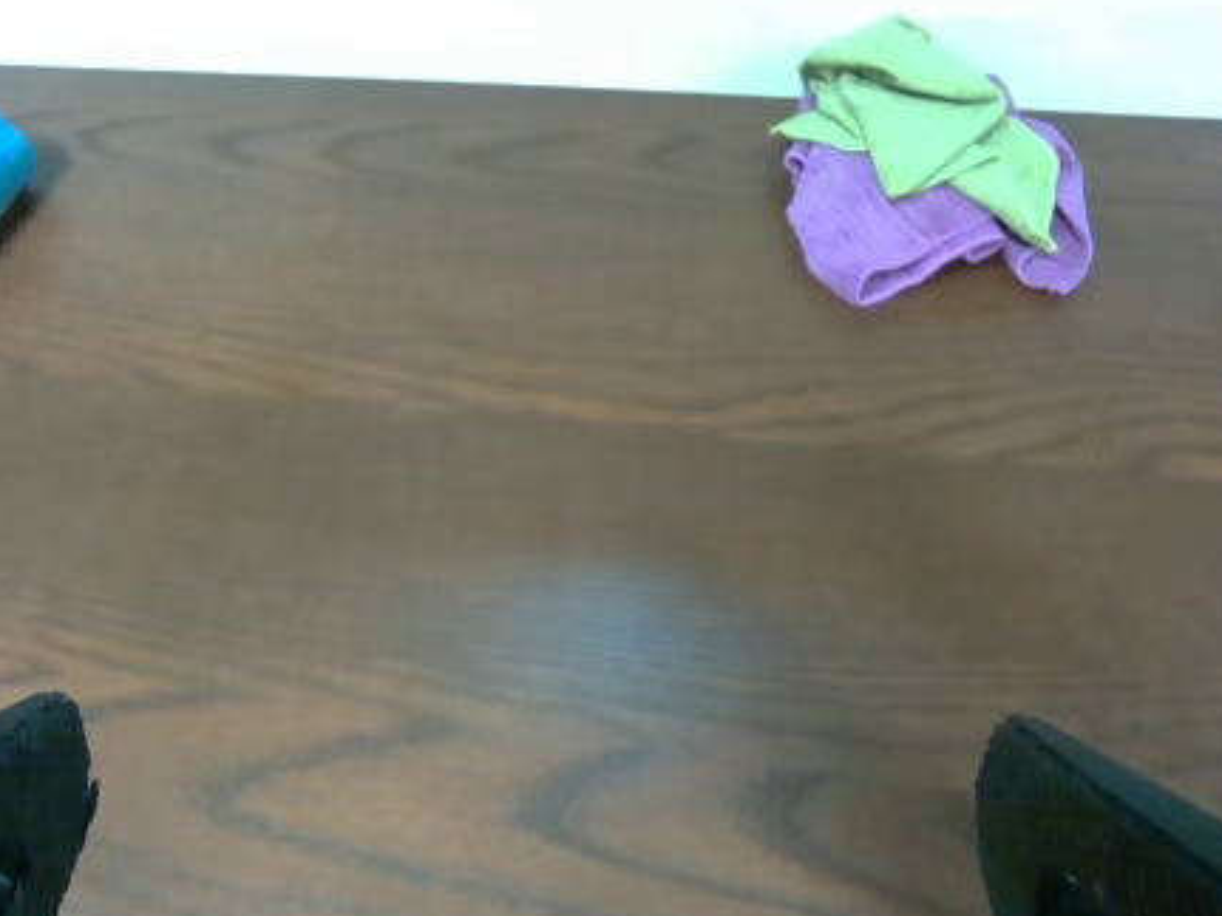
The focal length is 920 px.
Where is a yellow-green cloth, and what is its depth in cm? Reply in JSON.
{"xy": [911, 106], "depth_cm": 58.1}
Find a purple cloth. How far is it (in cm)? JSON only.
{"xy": [880, 239], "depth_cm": 56.1}
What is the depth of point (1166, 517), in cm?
46.3
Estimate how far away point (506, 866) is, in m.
0.372
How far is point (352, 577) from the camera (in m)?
0.459
